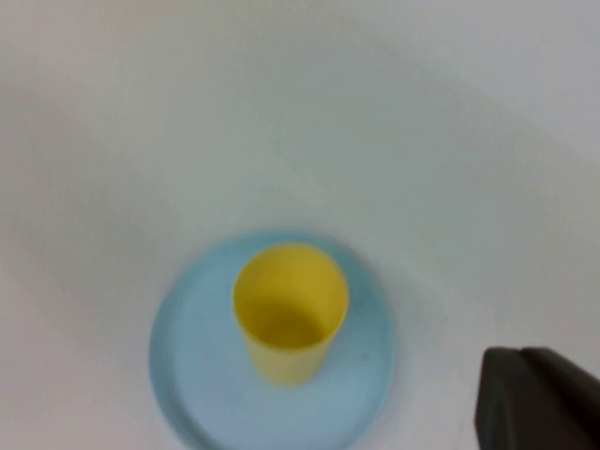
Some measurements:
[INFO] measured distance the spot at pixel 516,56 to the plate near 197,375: 399 mm
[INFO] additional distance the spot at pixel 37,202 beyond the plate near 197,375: 77 mm
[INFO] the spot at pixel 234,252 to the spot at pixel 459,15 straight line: 311 mm
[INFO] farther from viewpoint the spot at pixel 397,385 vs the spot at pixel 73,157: the spot at pixel 73,157
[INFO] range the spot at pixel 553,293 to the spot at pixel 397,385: 153 mm
